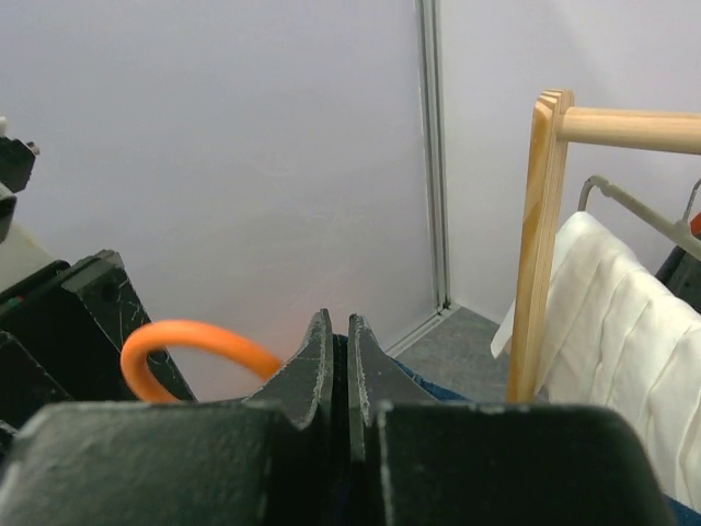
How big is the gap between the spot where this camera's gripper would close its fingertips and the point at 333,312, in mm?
732

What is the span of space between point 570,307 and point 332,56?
515mm

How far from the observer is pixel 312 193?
0.749 m

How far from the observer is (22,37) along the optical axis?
0.459 meters

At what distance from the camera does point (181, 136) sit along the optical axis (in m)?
0.586

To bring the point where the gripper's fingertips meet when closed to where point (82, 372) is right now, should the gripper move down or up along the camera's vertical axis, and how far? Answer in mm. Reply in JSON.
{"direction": "down", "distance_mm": 22}

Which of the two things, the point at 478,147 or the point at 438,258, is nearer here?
the point at 478,147

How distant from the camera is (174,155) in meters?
0.588

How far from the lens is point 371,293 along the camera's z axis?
92.7 cm

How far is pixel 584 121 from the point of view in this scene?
0.347 metres

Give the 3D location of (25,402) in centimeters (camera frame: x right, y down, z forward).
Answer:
(-11.5, 4.9, 15.1)

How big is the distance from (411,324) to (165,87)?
0.726m

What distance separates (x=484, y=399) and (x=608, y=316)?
446 mm

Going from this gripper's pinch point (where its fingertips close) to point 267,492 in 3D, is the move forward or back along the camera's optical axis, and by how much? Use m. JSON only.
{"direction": "back", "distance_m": 0.115}

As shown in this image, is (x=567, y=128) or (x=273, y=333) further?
(x=273, y=333)

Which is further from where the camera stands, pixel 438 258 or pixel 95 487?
pixel 438 258

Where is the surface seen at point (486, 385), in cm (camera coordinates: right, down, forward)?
(27.0, 23.6, 83.2)

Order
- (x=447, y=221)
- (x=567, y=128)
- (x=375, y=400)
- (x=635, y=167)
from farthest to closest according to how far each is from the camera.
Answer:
(x=447, y=221), (x=635, y=167), (x=567, y=128), (x=375, y=400)

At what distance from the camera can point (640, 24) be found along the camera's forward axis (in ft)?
1.772

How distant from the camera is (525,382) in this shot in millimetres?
523

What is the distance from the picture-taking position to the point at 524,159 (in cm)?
75.2

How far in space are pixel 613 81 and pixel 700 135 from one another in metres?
0.355

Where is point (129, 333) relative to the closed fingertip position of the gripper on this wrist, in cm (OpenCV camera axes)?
(-9.1, 0.9, 3.2)

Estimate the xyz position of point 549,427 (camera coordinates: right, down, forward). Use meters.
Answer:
(0.016, 0.013, 0.033)

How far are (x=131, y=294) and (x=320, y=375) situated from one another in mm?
125

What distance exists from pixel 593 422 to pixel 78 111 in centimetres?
61.4

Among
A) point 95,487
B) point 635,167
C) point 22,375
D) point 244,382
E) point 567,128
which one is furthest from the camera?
point 244,382
